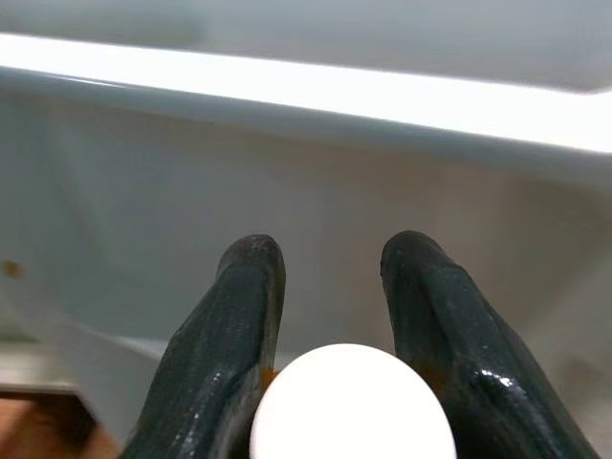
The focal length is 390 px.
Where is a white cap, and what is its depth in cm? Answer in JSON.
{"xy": [353, 403], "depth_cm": 5.7}
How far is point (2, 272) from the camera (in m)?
0.273
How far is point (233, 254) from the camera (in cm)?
8.3
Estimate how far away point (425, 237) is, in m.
0.093
